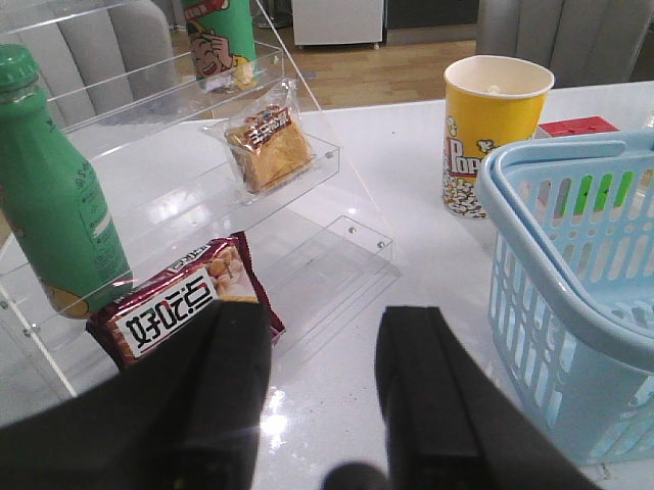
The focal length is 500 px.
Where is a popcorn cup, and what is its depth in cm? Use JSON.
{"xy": [501, 79], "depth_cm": 61.4}
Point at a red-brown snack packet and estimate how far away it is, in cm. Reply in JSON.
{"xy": [215, 273], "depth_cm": 42.2}
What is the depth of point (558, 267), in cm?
31.4
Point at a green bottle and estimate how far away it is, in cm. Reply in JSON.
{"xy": [53, 203], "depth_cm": 34.1}
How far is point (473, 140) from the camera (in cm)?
58.4
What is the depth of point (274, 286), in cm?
57.0
